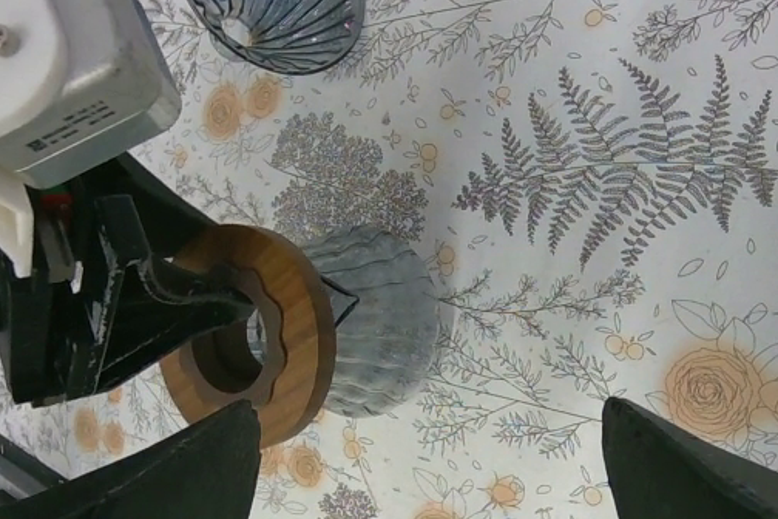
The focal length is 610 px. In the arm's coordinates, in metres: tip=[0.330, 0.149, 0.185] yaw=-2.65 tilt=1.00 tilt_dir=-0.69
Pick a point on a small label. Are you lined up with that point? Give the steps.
Small label: at (67, 122)
Spot straight below the gripper: (612, 382)
Gap right in the image ~ -0.055 m
Gap up in the image ~ 0.067 m
Image right, in the arm's axes = (cos(yaw), sin(yaw)) = (cos(-2.65), sin(-2.65)) = (-0.882, -0.472)
Image up, in the arm's axes = (-sin(yaw), cos(yaw)) = (0.472, -0.882)
Move = gap right * image right + gap up * image up = -0.055 * (-0.882, -0.472) + 0.067 * (0.472, -0.882) = (0.080, -0.033) m
Target = tip + move = (0.330, 0.149) + (0.080, -0.033) = (0.410, 0.116) m
Length of the move = sqrt(0.080**2 + (-0.033)**2) = 0.087 m
Lined up (within 0.02 m)? 0.087 >= 0.02, so no
